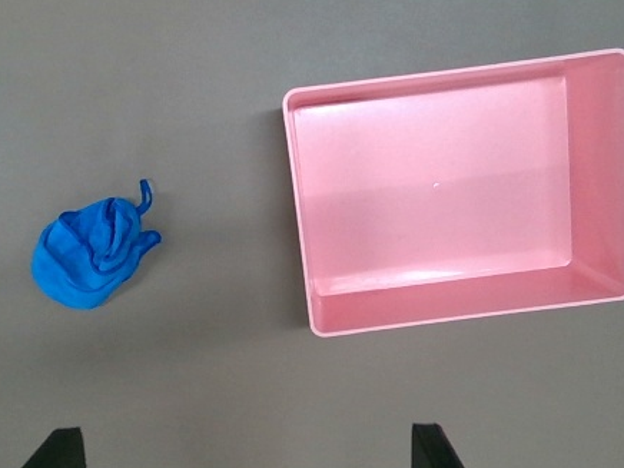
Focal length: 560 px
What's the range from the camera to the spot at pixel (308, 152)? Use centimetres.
61.4 centimetres
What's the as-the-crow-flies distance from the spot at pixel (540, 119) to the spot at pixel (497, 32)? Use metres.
0.106 metres
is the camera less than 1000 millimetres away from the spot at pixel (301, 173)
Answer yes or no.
Yes
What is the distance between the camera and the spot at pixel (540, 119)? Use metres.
0.618 metres
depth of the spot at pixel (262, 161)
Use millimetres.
614 millimetres
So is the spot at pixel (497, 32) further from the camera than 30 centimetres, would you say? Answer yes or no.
Yes
